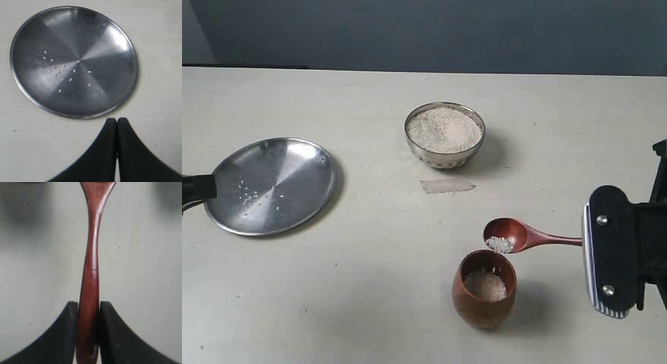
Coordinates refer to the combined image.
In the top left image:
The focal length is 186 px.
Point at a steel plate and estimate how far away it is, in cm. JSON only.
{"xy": [104, 45], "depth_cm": 33.2}
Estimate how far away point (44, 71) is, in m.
0.284
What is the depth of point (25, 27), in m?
0.291
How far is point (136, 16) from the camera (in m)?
0.395
